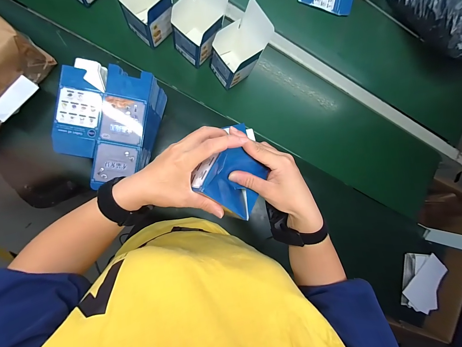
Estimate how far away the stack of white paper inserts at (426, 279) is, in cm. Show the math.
Endpoints: (424, 254), (424, 313)
Actual span ≈ 18.5 cm
Apparent span = 313 − 254 = 59 px
Focal length ≈ 220 px
Distance from the camera = focal length × actual span / apparent span = 220 × 18.5 / 59 = 69.0 cm
